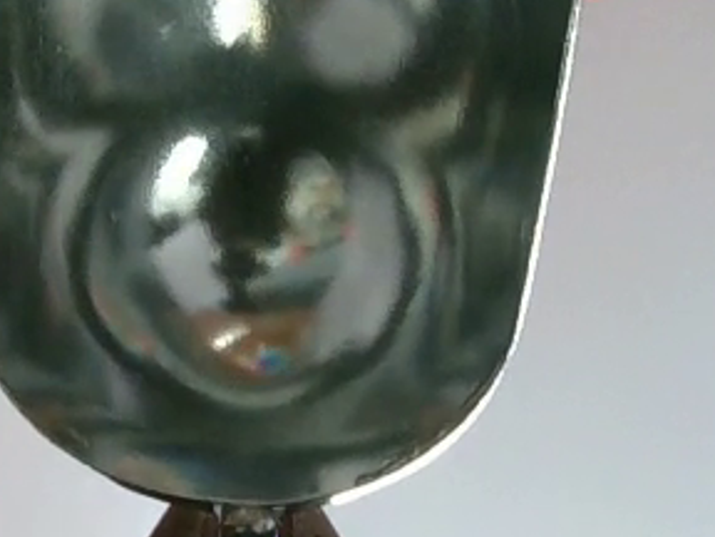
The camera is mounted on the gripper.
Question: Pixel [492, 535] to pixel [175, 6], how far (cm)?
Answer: I get 73.1 centimeters.

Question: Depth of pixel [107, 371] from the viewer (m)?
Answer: 0.103 meters or so.

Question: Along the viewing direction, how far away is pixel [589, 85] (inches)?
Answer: It's roughly 25.7 inches from the lens.

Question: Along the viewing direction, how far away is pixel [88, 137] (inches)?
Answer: Its depth is about 3.7 inches.

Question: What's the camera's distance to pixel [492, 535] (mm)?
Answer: About 772 millimeters from the camera.

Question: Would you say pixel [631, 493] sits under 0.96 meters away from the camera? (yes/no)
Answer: Yes

